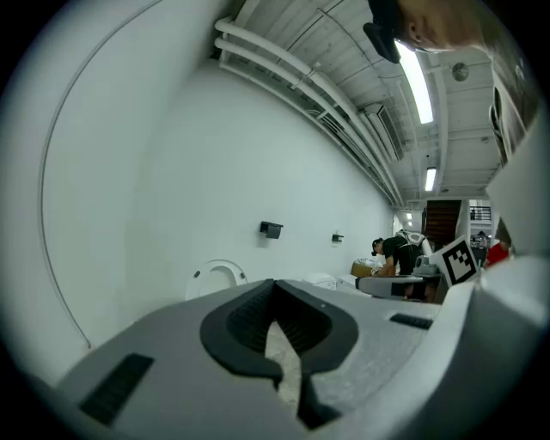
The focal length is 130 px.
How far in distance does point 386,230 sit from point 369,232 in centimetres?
156.6

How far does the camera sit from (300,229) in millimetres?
1382

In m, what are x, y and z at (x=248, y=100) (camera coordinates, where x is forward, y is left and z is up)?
(1.022, 0.255, 1.180)

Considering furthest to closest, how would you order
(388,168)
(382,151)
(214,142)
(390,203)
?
(390,203) → (388,168) → (382,151) → (214,142)

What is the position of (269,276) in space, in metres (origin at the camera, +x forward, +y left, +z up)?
(1.194, 0.048, -0.559)

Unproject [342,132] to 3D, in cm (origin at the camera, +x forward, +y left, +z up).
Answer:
(161.7, -102.8, 130.0)

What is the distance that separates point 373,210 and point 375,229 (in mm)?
477

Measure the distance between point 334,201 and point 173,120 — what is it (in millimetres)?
1977

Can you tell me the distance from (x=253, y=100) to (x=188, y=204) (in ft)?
3.896

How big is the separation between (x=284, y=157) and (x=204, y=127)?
791mm

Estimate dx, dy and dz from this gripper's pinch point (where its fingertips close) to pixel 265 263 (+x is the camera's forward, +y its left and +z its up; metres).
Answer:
(1.065, 0.086, -0.366)

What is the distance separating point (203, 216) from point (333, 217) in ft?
5.099

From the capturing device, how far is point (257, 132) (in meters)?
1.089

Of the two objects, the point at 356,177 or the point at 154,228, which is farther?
the point at 356,177

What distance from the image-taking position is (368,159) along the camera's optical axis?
6.722 feet

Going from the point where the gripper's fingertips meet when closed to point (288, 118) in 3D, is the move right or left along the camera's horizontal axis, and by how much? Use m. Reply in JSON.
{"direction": "right", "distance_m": 0.154}

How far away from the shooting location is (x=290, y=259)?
52.01 inches

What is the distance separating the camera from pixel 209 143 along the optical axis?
87.8cm

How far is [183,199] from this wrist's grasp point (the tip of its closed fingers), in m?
0.979

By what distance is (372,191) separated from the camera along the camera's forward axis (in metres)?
2.528

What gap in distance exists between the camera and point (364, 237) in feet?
7.592

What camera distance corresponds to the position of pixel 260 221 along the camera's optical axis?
1.141 m

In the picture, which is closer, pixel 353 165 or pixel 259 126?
pixel 259 126

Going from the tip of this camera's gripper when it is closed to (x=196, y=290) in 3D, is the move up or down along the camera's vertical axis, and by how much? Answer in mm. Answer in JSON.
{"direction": "down", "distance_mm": 337}

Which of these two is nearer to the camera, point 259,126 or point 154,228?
point 154,228

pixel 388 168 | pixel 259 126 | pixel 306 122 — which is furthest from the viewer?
pixel 388 168

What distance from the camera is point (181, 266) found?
80.9 cm
